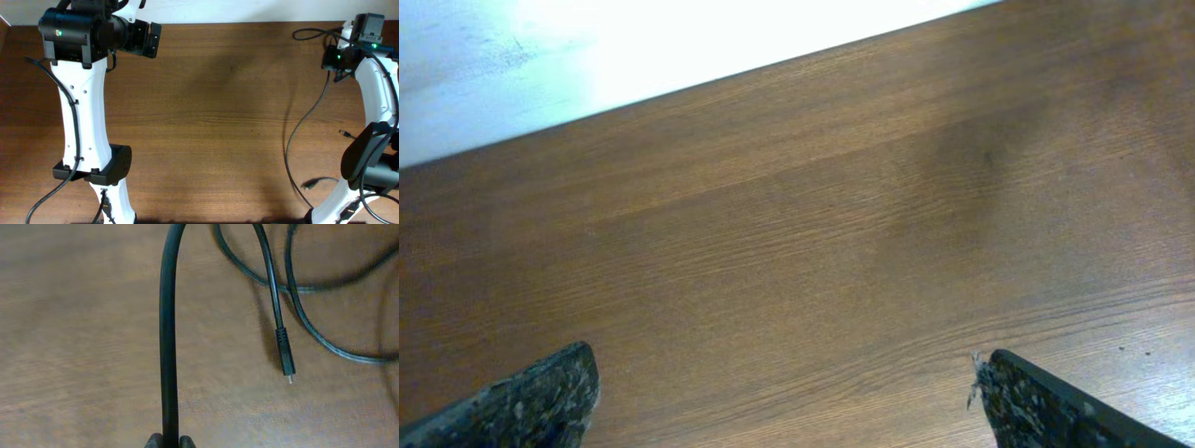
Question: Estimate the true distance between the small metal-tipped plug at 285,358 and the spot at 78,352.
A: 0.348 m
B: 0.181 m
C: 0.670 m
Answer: B

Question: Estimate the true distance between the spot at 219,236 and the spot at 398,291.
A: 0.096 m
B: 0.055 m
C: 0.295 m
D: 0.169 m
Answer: D

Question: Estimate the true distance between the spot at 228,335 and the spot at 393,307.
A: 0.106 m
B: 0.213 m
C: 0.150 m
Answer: C

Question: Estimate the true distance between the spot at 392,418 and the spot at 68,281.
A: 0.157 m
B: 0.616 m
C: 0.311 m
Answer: C

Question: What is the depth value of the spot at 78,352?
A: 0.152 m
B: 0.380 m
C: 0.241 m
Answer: C

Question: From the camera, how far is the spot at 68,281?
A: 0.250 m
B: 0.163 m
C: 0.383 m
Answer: A

